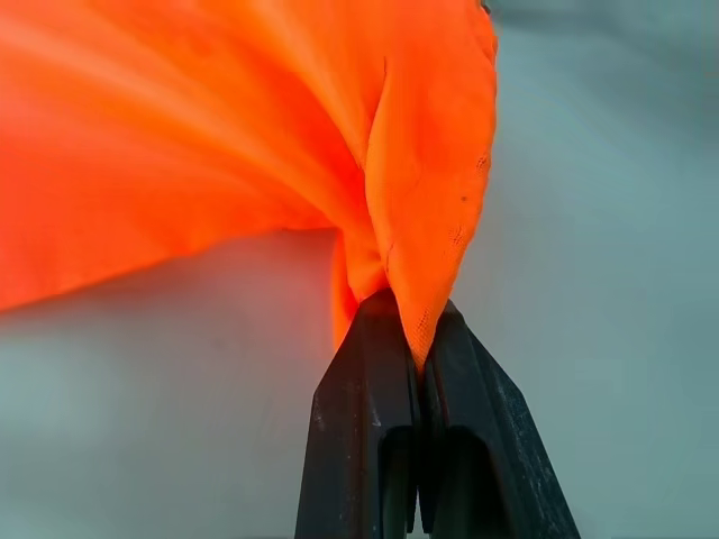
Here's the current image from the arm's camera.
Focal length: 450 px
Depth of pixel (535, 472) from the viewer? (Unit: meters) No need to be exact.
0.06 m
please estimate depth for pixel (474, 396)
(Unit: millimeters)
63 mm
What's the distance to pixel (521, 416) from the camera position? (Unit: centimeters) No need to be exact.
6 cm
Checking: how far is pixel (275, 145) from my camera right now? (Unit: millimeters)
107 mm
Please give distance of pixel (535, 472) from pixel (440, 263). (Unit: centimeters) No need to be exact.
3 cm
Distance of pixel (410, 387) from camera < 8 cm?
yes
